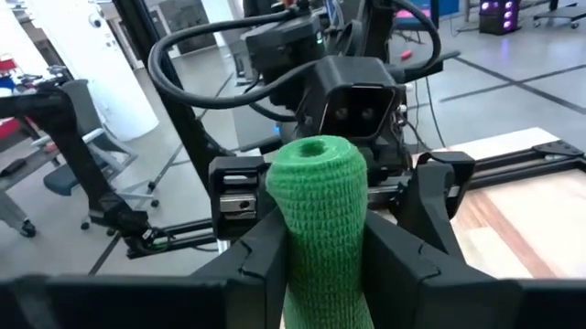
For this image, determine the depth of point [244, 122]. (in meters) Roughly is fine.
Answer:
about 1.16 meters
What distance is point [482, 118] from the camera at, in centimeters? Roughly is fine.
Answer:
about 257 centimeters
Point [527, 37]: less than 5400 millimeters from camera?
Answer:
yep
